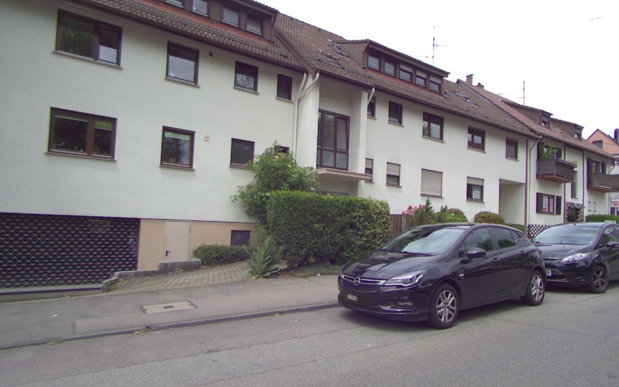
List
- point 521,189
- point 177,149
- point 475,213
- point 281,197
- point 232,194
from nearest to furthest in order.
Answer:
point 281,197, point 232,194, point 177,149, point 475,213, point 521,189

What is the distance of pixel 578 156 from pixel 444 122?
53.9 ft

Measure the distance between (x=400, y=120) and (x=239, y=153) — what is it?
300 inches

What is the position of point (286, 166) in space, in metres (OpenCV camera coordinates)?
(-0.86, -0.95, 13.76)

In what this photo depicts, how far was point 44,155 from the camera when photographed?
10.1 meters

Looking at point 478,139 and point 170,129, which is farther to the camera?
point 478,139

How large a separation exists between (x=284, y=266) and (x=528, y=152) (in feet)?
70.0

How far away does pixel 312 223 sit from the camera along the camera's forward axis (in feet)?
30.7

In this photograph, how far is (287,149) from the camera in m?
14.5

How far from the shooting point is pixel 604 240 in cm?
835

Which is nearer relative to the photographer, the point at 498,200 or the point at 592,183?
the point at 498,200

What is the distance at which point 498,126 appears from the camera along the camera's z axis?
21252 millimetres

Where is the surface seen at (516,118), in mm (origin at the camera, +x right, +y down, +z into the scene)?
(13437, -4653, 24667)

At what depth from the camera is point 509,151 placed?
24.0m

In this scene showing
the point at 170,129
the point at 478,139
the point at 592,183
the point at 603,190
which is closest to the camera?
the point at 170,129

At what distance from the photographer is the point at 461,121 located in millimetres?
20367

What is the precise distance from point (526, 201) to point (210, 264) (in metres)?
21.4

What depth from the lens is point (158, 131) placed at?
1190cm

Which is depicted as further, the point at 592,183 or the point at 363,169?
the point at 592,183

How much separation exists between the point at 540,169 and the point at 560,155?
12.6 feet

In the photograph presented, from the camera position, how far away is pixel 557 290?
24.9 ft

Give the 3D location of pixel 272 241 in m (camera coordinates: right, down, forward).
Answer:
(-0.95, 1.20, 9.57)

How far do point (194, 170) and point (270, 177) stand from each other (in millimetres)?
2559
